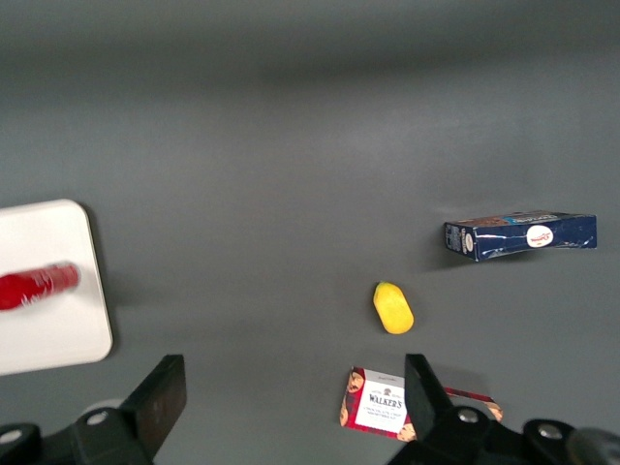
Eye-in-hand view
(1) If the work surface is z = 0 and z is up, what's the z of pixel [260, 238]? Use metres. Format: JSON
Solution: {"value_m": 0.000}
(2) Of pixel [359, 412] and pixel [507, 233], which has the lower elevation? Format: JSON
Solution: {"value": "pixel [359, 412]"}
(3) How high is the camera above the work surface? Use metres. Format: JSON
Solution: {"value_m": 0.598}
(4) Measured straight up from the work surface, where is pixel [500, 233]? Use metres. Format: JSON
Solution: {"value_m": 0.125}
